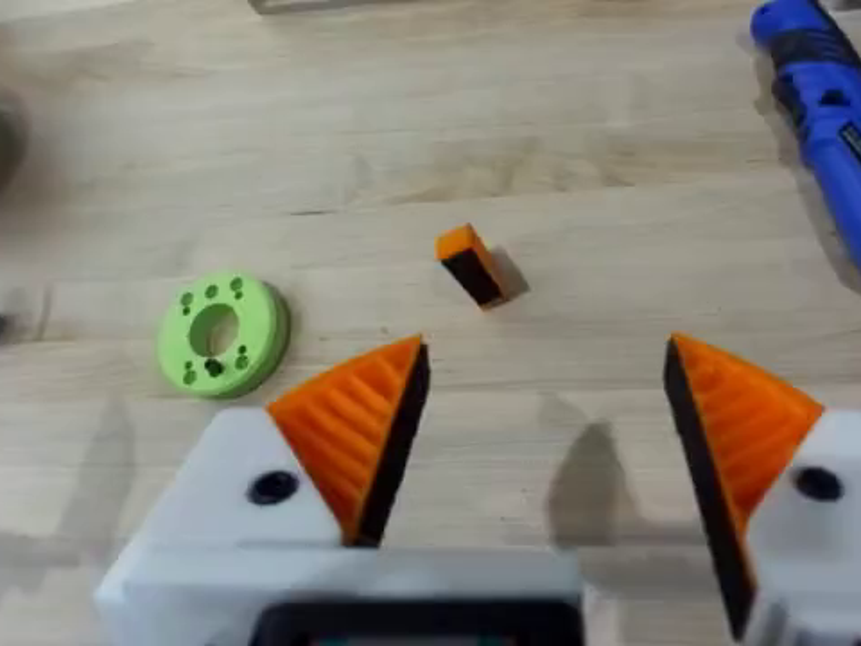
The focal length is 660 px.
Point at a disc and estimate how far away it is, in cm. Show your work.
Location: (221, 331)
Edges: (200, 397), (246, 275)
Span in pixels = √((246 - 200)² + (397 - 275)²) = 130 px
Actual span ≈ 8.7 cm
Depth = focal length × actual span / span in pixels = 660 × 8.7 / 130 = 44.2 cm
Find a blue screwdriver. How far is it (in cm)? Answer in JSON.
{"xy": [843, 148], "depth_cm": 37.2}
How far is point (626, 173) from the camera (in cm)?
43.9
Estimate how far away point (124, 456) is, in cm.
44.9
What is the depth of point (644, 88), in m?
0.456
